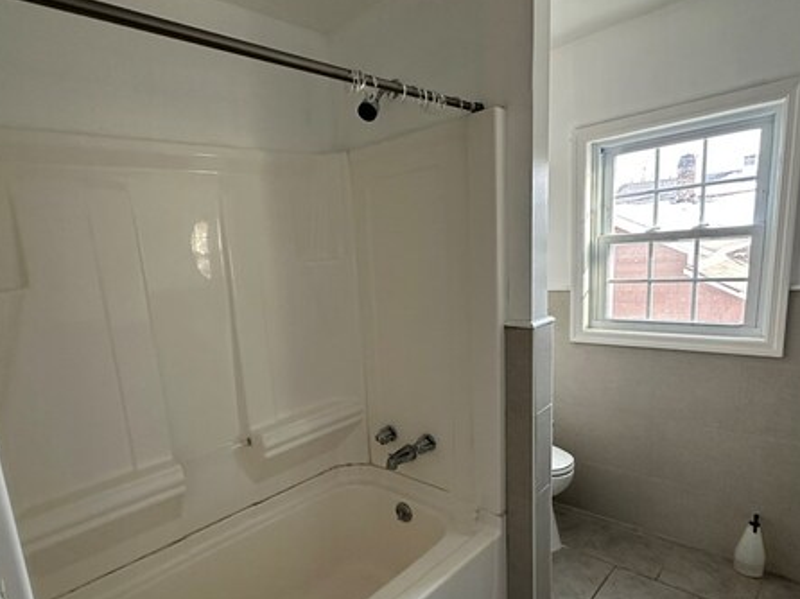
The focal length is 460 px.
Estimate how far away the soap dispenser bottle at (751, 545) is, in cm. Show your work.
Endpoints: (755, 512), (755, 578)
Physical size ≈ 26.7 cm
Size in the image = 578 − 512 = 66 px
Distance from the camera = focal length × physical size / size in the image = 460 × 26.7 / 66 = 186.1 cm
